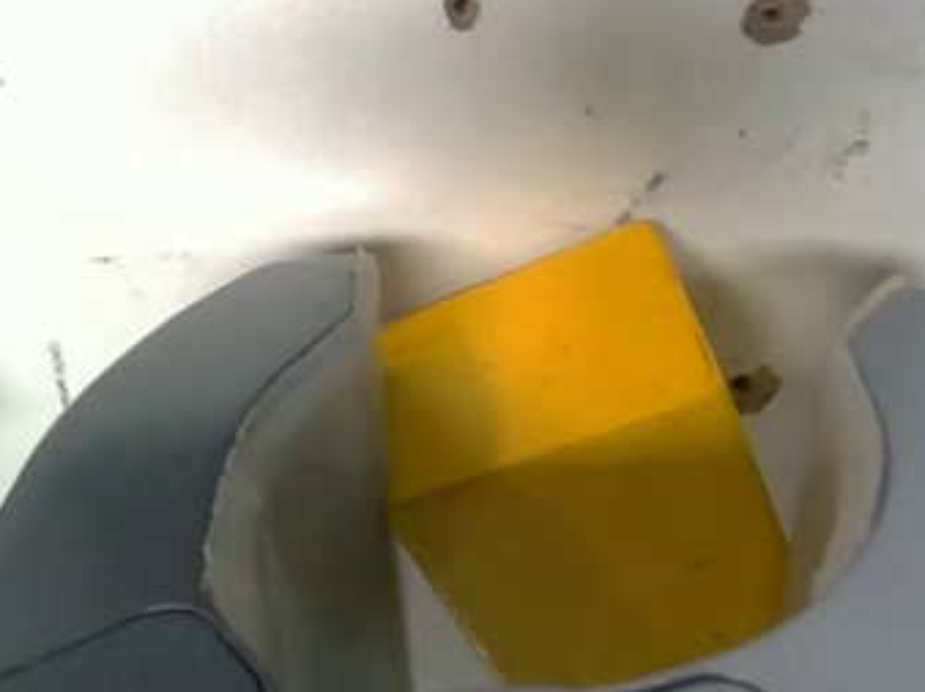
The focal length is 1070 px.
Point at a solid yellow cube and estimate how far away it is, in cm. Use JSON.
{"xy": [581, 504], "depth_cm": 12.3}
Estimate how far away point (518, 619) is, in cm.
13.1
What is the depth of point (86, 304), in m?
0.16
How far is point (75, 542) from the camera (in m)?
0.08
